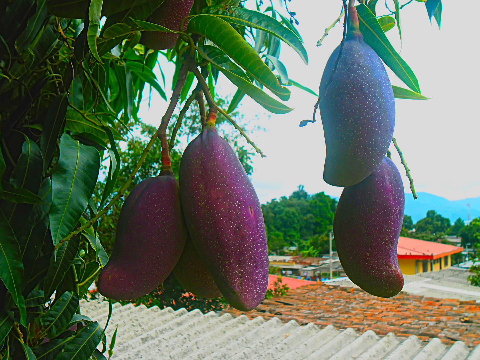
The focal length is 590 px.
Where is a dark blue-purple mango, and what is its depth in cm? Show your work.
Pixel: (224, 218)
Edges: (202, 129), (250, 309)
Apparent span = sqrt((250 - 202)^2 + (309 - 129)^2) = 186 px
Actual span ≈ 14.9 cm
Distance = focal length * actual span / apparent span = 590 * 14.9 / 186 = 47.3 cm
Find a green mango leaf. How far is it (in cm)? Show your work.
Pixel: (72, 186)
Edges: (55, 244), (80, 143)
Apparent span = sqrt((80 - 55)^2 + (244 - 143)^2) = 104 px
Actual span ≈ 8.5 cm
Distance = focal length * actual span / apparent span = 590 * 8.5 / 104 = 48.2 cm
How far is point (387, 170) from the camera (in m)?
0.473
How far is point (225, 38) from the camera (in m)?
0.471
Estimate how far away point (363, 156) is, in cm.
46.8
